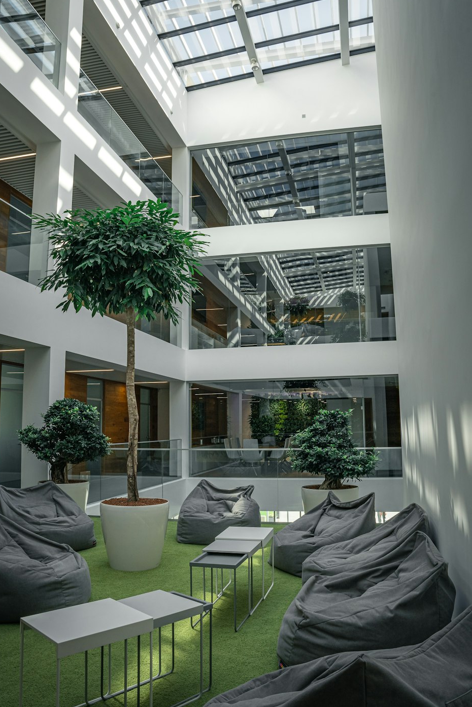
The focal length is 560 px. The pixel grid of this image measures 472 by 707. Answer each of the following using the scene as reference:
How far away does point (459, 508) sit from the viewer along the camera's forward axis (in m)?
3.80

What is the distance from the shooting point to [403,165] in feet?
21.6

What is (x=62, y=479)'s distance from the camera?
327 inches

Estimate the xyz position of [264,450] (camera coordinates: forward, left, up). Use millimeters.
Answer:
(10126, -515, -1748)

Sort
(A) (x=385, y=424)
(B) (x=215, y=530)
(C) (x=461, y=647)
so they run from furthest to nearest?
1. (A) (x=385, y=424)
2. (B) (x=215, y=530)
3. (C) (x=461, y=647)

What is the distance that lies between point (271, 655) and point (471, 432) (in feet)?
6.52

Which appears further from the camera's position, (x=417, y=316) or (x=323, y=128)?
(x=323, y=128)

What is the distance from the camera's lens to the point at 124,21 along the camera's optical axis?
11.3 m

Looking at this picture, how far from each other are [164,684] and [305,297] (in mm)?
11471

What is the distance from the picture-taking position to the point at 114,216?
6.26m

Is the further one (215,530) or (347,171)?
(347,171)

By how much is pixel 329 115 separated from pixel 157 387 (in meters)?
10.0

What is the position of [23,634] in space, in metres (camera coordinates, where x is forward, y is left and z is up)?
(2.87, 1.09, -1.44)

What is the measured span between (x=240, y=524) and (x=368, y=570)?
12.6 ft

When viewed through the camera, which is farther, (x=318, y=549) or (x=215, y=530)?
(x=215, y=530)

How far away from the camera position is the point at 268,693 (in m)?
2.30

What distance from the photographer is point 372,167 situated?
14.3 meters

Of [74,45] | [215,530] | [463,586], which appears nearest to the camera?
[463,586]

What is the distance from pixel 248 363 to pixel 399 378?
17.8 feet

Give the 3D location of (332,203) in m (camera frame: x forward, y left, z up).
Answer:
(14.32, -2.46, 3.82)

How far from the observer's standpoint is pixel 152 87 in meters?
12.7

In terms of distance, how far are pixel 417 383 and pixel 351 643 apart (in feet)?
11.7

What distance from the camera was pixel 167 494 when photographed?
959 cm
